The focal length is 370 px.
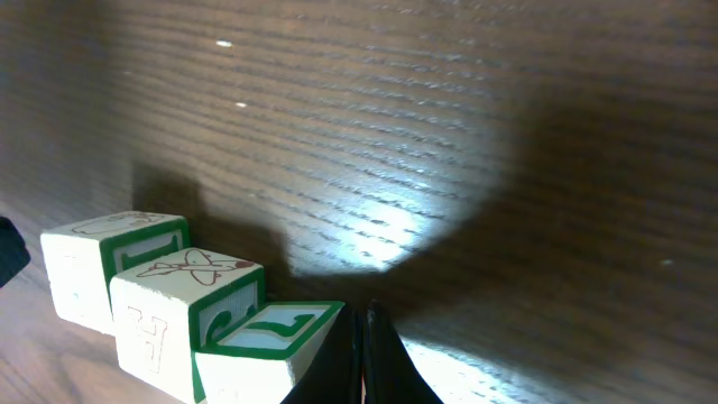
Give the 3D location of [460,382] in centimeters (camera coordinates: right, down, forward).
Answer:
(2.7, 4.7, 9.3)

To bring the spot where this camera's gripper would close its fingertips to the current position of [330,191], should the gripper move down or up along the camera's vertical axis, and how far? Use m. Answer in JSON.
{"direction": "up", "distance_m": 0.037}

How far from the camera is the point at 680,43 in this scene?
6.3 centimetres

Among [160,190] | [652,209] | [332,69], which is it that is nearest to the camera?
[652,209]

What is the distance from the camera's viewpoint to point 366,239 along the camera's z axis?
96 millimetres

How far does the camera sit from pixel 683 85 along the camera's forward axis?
0.209 feet

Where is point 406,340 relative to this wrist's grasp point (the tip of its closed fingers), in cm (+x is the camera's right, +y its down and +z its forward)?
(1.4, 0.3, 0.2)

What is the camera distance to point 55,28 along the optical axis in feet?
0.439

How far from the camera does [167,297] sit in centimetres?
8.8

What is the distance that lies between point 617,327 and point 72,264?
140 millimetres

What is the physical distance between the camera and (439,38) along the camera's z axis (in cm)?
8.0

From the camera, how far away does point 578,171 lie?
0.073 meters

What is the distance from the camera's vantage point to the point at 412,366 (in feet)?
0.211

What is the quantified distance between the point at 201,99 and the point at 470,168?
8.2 cm

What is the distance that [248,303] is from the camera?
10.5 centimetres

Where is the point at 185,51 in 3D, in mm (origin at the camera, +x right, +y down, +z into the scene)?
(-52, -45, 110)

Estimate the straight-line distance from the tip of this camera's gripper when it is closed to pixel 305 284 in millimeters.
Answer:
22

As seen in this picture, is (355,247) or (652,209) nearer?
(652,209)

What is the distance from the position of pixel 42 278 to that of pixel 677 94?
0.805 feet

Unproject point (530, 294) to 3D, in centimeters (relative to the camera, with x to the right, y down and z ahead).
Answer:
(3.9, 2.1, 8.1)

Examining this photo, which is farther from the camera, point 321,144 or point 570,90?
point 321,144

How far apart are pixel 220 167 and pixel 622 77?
103mm

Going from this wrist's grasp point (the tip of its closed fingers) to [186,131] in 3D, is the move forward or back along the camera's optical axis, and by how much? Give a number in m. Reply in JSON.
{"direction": "forward", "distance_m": 0.021}

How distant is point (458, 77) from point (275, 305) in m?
0.079

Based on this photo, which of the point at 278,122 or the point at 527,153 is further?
the point at 278,122

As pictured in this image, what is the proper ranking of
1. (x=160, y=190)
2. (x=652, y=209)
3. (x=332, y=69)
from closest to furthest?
1. (x=652, y=209)
2. (x=332, y=69)
3. (x=160, y=190)

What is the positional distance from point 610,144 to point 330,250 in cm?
6.9
